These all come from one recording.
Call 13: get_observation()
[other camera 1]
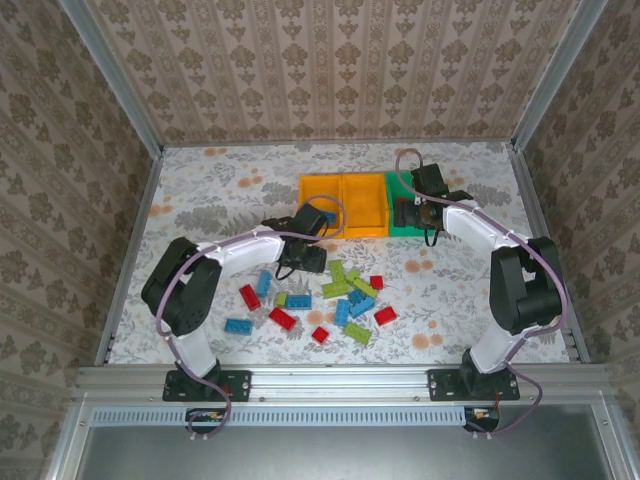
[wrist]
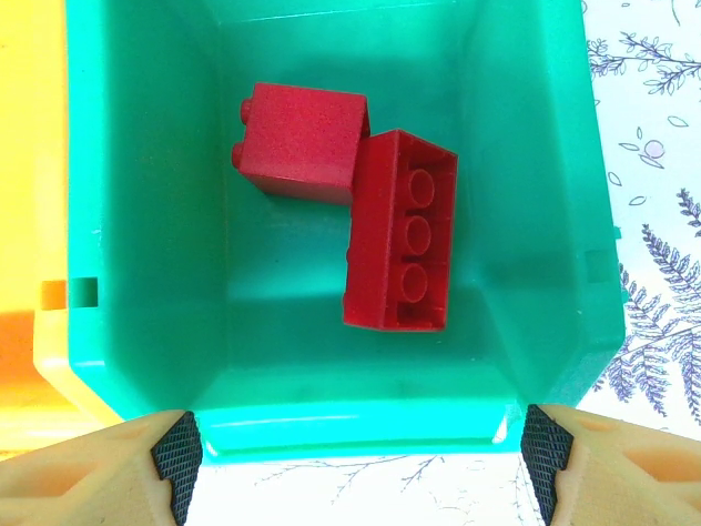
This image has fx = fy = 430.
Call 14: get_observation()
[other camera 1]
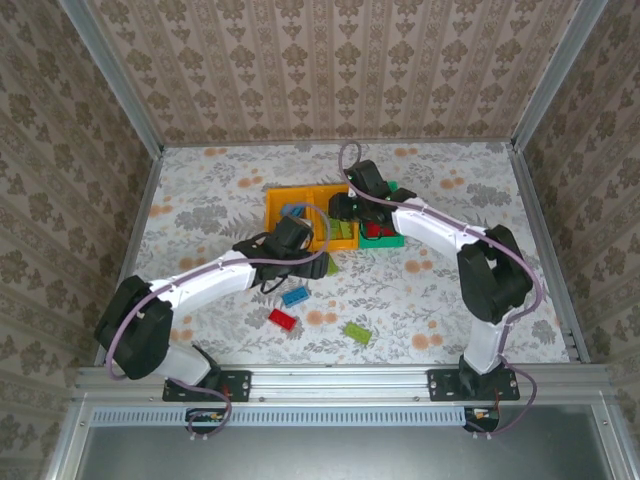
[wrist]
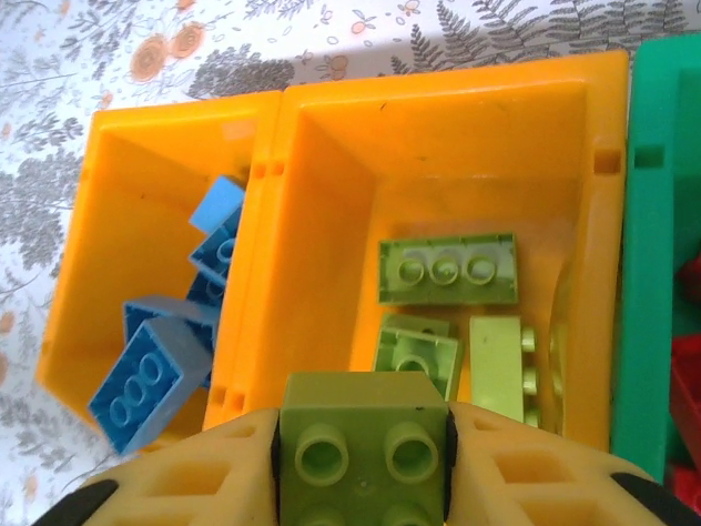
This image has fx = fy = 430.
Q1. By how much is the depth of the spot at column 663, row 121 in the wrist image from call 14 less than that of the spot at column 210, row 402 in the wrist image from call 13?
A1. 2.3cm

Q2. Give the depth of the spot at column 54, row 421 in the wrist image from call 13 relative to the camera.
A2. 15.5cm

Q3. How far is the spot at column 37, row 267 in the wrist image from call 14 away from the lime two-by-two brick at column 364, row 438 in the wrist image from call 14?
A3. 38.7cm

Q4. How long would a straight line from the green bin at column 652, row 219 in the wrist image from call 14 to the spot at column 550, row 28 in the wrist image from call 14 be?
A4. 14.6cm

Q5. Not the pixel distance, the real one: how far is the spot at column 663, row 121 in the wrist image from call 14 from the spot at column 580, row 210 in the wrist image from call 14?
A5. 3.0cm

